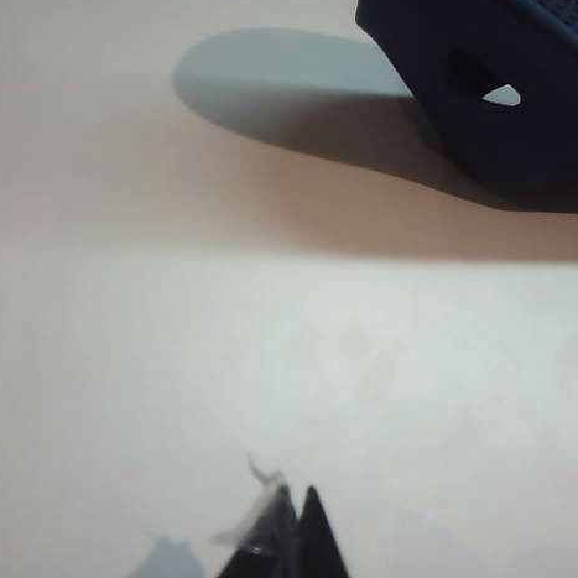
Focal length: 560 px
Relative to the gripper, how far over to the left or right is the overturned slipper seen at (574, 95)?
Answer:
9.6 cm to the right
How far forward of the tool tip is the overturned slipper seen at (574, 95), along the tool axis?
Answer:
around 16.4 cm
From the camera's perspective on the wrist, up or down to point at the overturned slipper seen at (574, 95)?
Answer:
up
